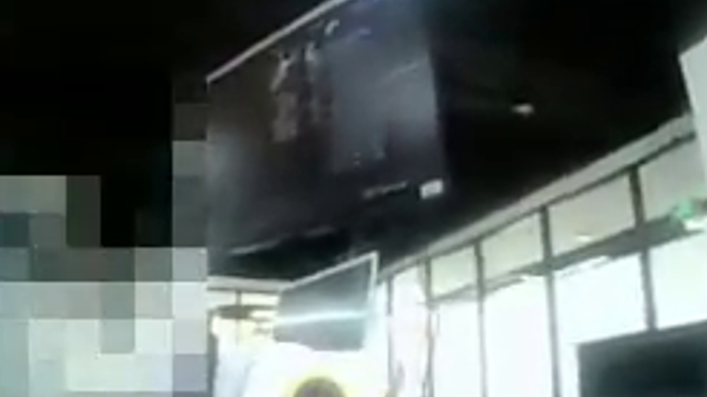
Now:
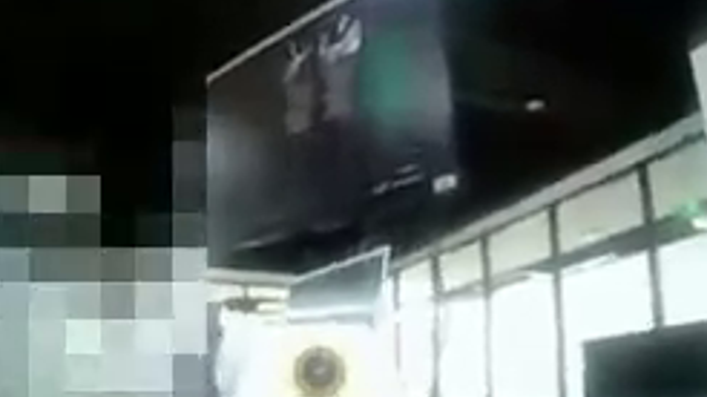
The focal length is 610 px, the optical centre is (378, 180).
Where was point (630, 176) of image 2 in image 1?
[621, 179]
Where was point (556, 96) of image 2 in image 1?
[544, 99]
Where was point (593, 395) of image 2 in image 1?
out of view
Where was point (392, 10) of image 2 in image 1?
[380, 14]
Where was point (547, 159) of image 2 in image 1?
[537, 162]
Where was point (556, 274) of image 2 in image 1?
[549, 277]
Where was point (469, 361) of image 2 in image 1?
[464, 364]
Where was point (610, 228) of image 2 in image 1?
[602, 231]
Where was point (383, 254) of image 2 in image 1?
[371, 261]
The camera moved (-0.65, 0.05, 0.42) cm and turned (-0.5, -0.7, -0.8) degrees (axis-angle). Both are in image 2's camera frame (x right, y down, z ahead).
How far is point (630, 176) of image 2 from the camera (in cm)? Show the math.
Same point in image 1: (621, 179)
Lens distortion: too large to triangulate
Estimated depth: about 402.6 cm
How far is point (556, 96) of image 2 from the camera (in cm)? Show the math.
Same point in image 1: (544, 99)
Lens distortion: small
Without the rotation = (544, 99) rotated by (0.5, 0.7, 0.8) degrees = (553, 96)
Shift in x = 553 - 556 = -3 px, too small to triangulate
Estimated depth: about 344.7 cm
